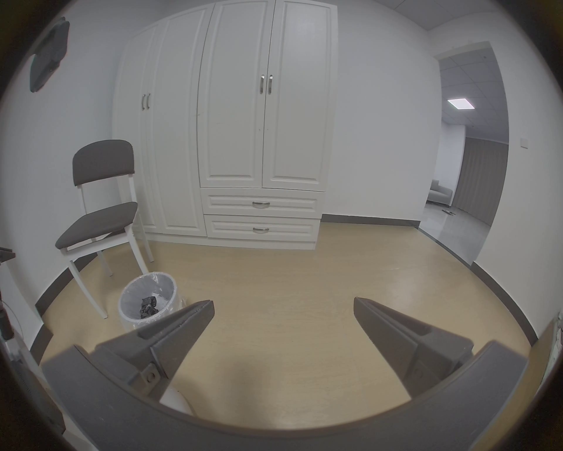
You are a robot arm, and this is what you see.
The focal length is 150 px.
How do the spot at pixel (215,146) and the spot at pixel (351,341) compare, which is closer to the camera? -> spot at pixel (351,341)
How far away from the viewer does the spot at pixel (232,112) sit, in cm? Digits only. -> 71
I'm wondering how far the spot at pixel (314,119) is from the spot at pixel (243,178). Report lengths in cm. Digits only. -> 54
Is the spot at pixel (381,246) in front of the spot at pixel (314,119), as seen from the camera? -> no
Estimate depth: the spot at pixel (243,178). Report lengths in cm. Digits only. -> 88
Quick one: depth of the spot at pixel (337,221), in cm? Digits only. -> 165
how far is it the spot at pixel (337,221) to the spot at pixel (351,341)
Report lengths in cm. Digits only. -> 130
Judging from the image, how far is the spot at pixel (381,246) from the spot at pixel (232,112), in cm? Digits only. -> 154
